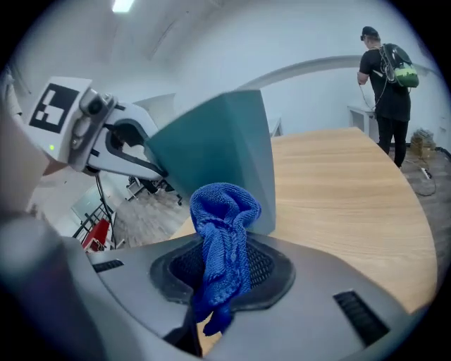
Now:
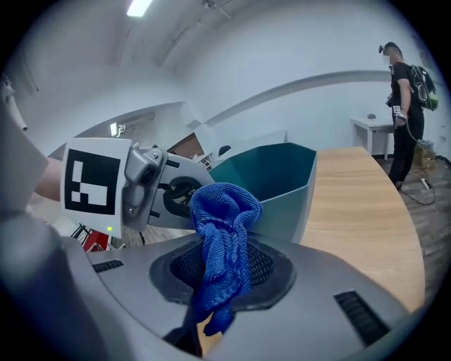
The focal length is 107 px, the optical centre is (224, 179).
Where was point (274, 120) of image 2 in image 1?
[267, 107]
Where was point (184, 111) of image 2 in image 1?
[175, 102]
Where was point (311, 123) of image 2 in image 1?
[305, 109]
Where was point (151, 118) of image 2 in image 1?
hidden
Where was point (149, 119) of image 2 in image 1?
hidden
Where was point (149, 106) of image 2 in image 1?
[140, 99]
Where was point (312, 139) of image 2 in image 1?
[307, 126]
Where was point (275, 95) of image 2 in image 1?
[267, 82]
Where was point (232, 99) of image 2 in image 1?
[224, 88]
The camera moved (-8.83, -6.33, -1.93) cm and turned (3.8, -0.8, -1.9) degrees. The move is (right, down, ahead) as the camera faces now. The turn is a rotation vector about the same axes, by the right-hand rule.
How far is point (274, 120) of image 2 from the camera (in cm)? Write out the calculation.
In image 1: (267, 107)
Lens distortion: too large to triangulate
Depth ≈ 173.7 cm
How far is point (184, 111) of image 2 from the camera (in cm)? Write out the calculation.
In image 1: (175, 102)
Lens distortion: too large to triangulate
Depth ≈ 226.2 cm
